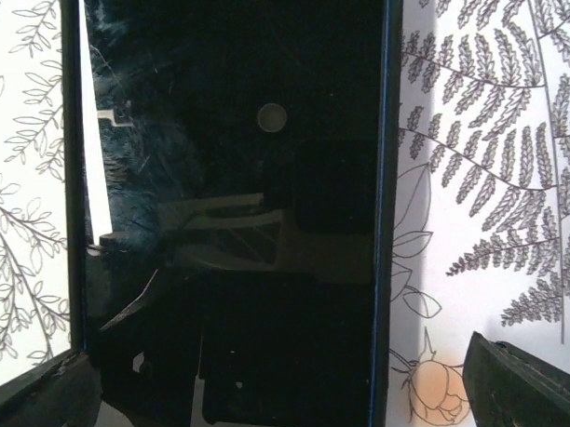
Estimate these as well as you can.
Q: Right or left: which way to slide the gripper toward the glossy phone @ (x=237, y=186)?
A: left
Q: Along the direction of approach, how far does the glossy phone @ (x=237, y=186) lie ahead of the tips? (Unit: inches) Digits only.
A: 0.9
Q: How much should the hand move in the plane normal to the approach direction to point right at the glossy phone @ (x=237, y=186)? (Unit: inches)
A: 0.5 left / 1.5 up
